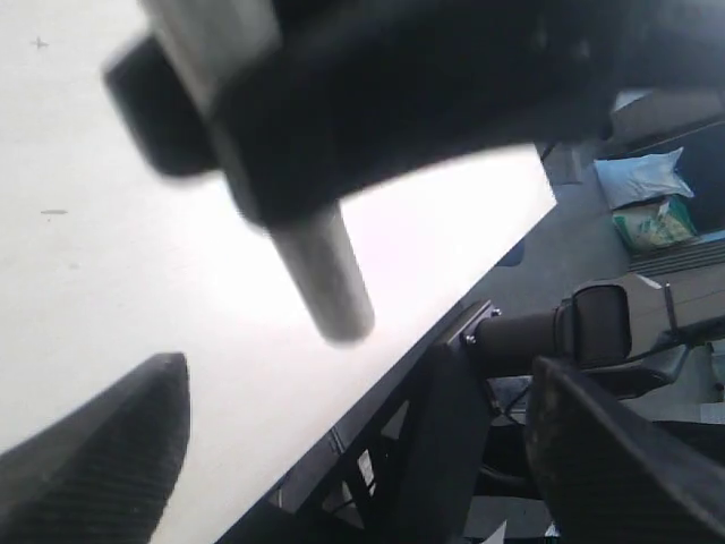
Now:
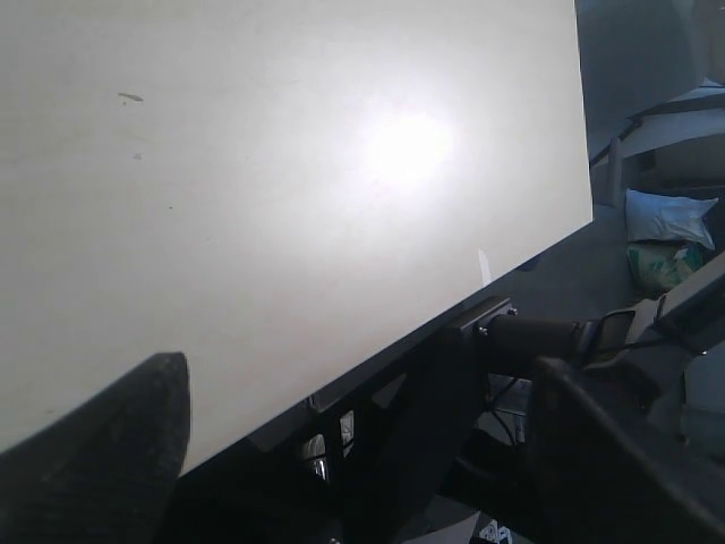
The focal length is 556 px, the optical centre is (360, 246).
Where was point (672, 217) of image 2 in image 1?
[644, 176]
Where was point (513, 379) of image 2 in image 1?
[515, 378]
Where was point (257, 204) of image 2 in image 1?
[214, 278]
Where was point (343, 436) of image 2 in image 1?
[365, 478]
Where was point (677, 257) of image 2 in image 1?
[662, 213]
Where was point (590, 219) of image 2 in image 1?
[553, 203]
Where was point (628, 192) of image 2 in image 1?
[595, 163]
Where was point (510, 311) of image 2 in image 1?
[493, 312]
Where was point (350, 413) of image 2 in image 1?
[365, 452]
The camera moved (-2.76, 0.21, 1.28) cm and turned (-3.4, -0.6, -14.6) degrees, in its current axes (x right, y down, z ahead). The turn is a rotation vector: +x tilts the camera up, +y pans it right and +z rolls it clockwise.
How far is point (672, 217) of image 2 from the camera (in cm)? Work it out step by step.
Match in image 1: (644, 176)
Lens distortion: small
Without the rotation = (644, 176) rotated by (3.4, 0.6, 14.6) degrees = (666, 218)
Parallax in x = 666 − 672 = -6 px, too small to triangulate
Estimated depth ≈ 358.5 cm
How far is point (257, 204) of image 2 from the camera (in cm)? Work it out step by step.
Match in image 1: (214, 278)
Lens distortion: small
Without the rotation = (214, 278) rotated by (3.4, 0.6, 14.6) degrees = (221, 208)
Parallax in x = 221 − 257 = -36 px
Pixels from centre = 221 − 360 = -139 px
Depth = (focal length × move right − pixels from centre × move ahead) ÷ parallax = (556 × (-2.76) − (-139) × 1.28) ÷ (-36) = (-1534.56 − (-177.92)) ÷ (-36) = -1356.64 ÷ (-36) = 37.7 cm
